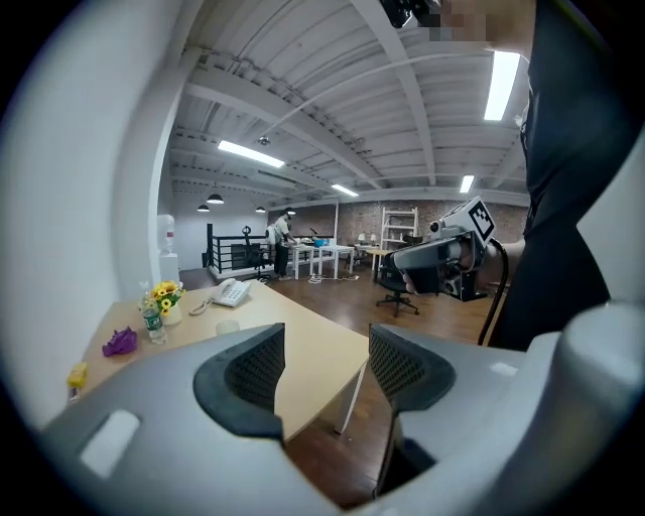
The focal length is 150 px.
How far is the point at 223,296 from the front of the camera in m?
0.724

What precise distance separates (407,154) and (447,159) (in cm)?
91.8

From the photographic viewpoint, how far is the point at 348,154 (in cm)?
284.1

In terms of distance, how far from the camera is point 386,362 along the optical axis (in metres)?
0.070

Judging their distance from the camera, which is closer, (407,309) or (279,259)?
(407,309)

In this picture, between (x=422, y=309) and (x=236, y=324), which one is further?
(x=422, y=309)

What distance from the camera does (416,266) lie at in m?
0.183

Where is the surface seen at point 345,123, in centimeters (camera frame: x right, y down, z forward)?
(33.4, -223.1, 207.5)

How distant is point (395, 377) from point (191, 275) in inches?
194.89

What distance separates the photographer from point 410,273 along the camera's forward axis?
0.730 feet

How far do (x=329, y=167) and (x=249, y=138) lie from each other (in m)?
2.216

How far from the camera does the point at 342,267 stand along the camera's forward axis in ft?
16.044

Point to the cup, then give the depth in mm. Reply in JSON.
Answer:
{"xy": [229, 328], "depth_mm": 417}

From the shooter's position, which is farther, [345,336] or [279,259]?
[279,259]

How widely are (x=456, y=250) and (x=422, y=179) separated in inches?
201.50

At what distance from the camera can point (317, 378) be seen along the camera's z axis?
362 millimetres

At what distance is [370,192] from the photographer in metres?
5.045

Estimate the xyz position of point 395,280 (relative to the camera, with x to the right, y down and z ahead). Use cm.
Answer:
(113.3, 40.1, 231.3)
